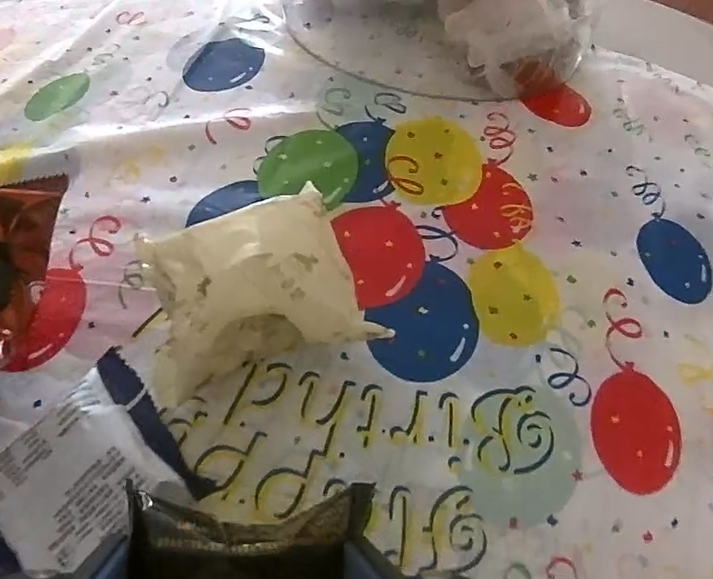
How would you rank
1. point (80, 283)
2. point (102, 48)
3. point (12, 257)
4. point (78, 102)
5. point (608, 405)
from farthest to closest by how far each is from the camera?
point (102, 48)
point (78, 102)
point (80, 283)
point (608, 405)
point (12, 257)

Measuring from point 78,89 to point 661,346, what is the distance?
323mm

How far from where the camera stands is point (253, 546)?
111mm

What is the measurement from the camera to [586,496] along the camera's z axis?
0.188 metres

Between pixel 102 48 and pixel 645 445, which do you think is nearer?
pixel 645 445

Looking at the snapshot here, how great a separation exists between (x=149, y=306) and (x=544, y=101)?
22.8cm

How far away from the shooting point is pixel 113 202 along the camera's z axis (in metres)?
0.257

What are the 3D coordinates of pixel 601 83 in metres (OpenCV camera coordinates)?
(0.146, -0.125, 0.323)

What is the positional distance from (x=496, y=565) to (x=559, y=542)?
2.3 centimetres

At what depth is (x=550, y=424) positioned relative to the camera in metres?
0.203

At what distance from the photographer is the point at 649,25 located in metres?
0.382

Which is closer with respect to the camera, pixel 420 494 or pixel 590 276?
pixel 420 494

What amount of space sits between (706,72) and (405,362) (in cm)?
32.6

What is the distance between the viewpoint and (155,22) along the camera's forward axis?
0.353 metres

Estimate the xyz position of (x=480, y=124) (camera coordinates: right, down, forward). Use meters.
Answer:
(0.063, -0.082, 0.290)

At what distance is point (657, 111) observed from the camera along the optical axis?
313 mm

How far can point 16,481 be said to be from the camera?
16.7cm
